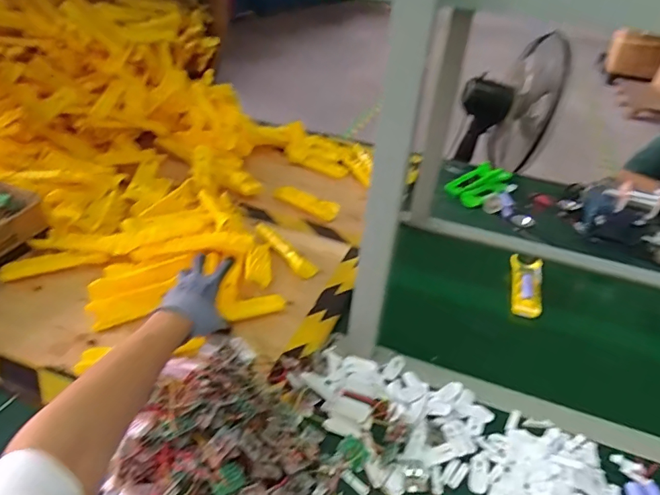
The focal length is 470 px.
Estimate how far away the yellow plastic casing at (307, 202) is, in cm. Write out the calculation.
Opposite edges: (274, 191), (337, 214)
Real span ≈ 15.5 cm
Apparent span = √((337 - 274)² + (214 - 191)²) = 67 px
Distance = focal length × real span / apparent span = 470 × 15.5 / 67 = 108.7 cm
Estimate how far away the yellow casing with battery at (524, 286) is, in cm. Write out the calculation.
Opposite edges: (518, 254), (517, 316)
Real span ≈ 11.9 cm
Apparent span = √((518 - 517)² + (316 - 254)²) = 62 px
Distance = focal length × real span / apparent span = 470 × 11.9 / 62 = 90.2 cm
